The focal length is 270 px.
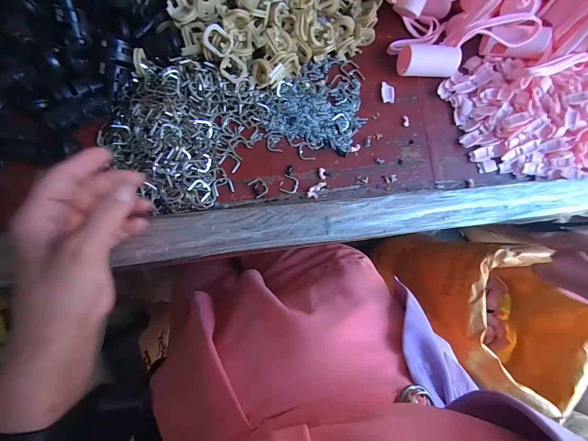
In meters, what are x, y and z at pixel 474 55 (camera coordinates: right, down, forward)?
(0.227, -0.207, 0.343)

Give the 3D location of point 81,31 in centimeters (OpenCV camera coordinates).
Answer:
(-20.1, -17.8, 25.8)

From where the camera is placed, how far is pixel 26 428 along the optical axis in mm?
159

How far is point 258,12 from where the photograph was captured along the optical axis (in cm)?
26.5

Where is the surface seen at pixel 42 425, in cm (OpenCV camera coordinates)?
(-15.1, 12.3, 16.4)

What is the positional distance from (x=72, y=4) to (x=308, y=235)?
309 millimetres

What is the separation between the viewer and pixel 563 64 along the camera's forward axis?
300 millimetres

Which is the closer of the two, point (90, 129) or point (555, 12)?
point (90, 129)

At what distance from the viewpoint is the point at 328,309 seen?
286mm

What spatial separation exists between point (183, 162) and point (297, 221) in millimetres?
124

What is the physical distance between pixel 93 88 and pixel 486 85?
0.426 meters

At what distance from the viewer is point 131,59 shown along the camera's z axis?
255 millimetres

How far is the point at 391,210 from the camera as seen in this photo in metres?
0.287

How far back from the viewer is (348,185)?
301mm

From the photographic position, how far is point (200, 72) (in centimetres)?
26.7

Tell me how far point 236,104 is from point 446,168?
0.816 ft

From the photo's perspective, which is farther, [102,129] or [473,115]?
[473,115]

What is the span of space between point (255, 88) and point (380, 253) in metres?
0.719

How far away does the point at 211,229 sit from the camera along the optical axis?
0.259 metres

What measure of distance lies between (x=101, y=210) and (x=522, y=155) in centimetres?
42.3
